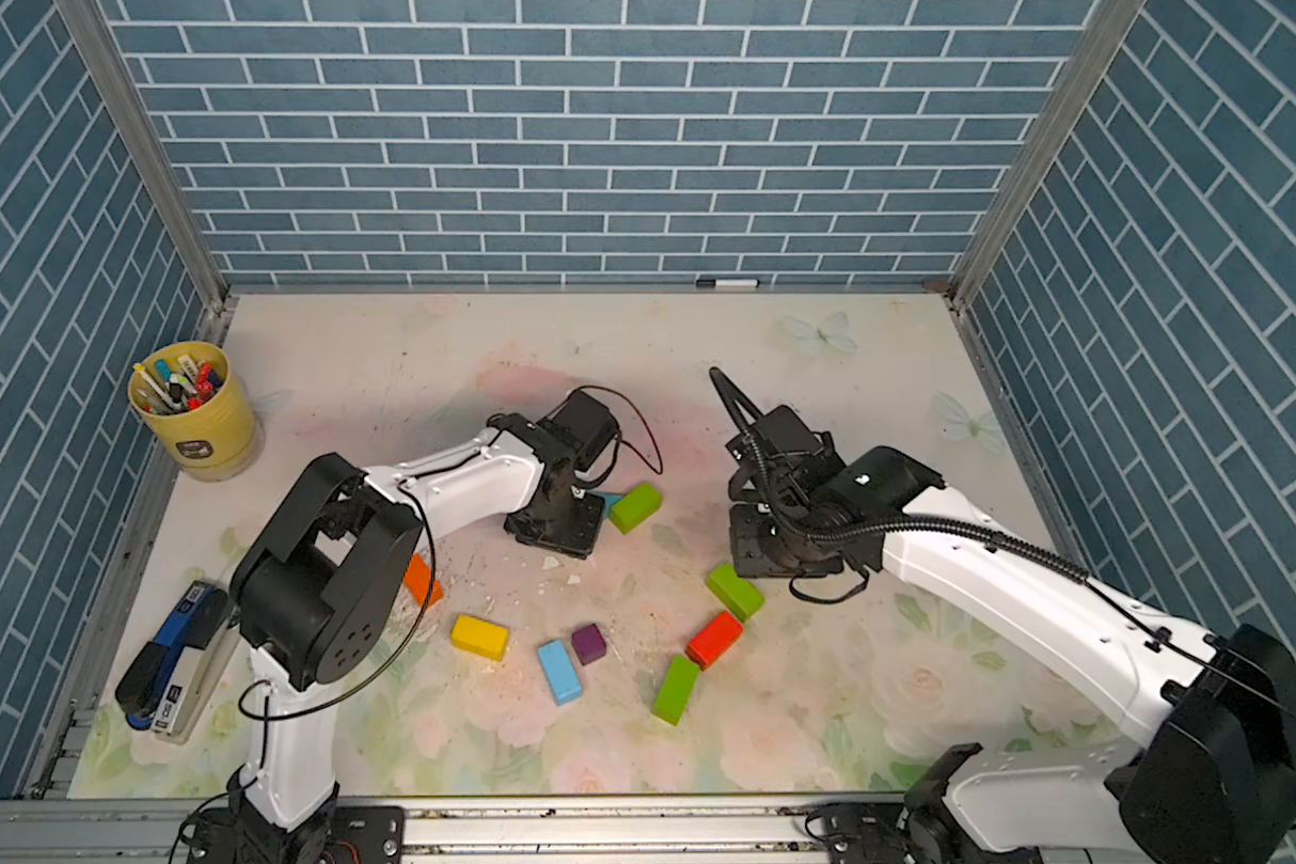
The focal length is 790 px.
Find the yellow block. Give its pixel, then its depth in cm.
(487, 640), 87.1 cm
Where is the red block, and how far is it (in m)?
(707, 648), 0.857 m
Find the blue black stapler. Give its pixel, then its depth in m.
(166, 687), 0.813 m
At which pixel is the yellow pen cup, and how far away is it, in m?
(186, 391), 0.977 m
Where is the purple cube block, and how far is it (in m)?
(590, 645), 0.863 m
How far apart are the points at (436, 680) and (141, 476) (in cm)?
52.1
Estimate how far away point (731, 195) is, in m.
1.133
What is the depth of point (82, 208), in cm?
93.2
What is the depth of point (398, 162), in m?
1.098
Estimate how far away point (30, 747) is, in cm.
84.6
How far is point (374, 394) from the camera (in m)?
1.118
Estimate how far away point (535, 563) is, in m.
0.947
